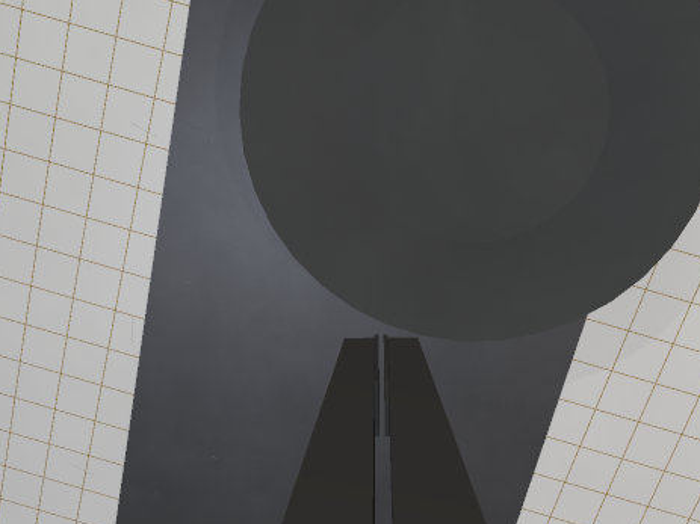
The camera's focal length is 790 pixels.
Operator: Work out how far the point at (449, 230) is from the plate at pixel (483, 103). [cm] Return JSON.
Robot: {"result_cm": 5.9}
Operator: Compute the depth of the plate at pixel (483, 103) in camera coordinates. [cm] Return JSON.
Robot: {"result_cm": 33.5}
Operator: Estimate the camera's range to the point at (449, 230). [cm] Return JSON.
Robot: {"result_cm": 35.5}
Operator: Camera-to-point at (34, 109) range (cm)? Return JSON.
Robot: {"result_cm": 36.4}
Operator: What depth would a depth sensor at the camera report for the point at (646, 97) (cm)? Return JSON.
Robot: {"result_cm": 32.1}
Operator: the depth at the point at (454, 233) (cm)? Return JSON.
Robot: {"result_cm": 35.5}
Operator: So how far away from us is the point at (607, 6) in this picture (cm)? Return JSON.
Robot: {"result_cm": 31.2}
